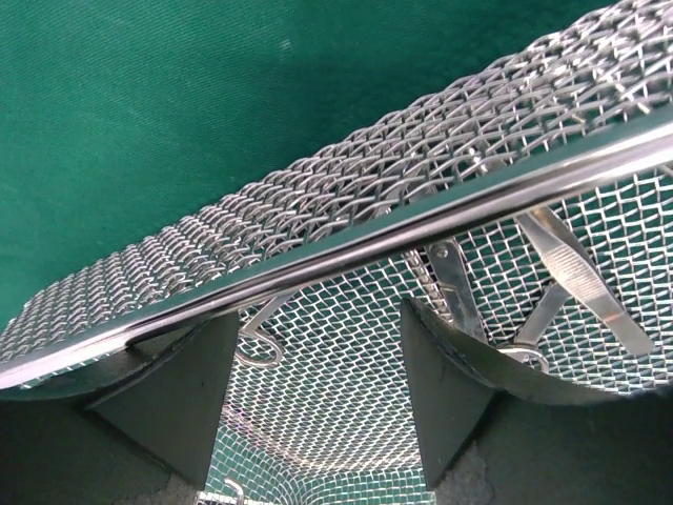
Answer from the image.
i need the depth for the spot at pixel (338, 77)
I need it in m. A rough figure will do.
Close to 0.12 m.
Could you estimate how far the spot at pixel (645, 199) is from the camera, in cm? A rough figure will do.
13 cm.
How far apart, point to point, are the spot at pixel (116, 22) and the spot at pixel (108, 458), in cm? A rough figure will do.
Approximately 11 cm.
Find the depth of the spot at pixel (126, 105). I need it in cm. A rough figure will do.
About 13 cm.
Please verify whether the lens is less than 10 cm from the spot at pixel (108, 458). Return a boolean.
True
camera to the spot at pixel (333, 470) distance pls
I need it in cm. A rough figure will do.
Close to 30 cm.
